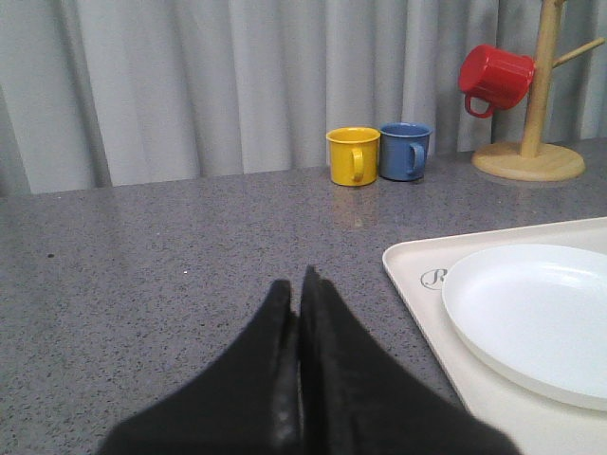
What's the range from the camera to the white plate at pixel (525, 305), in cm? 38.7 centimeters
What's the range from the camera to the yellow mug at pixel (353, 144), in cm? 62.6 centimeters
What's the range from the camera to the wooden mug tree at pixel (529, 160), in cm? 68.4 centimeters
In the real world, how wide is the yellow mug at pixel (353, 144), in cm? 6.6 centimeters
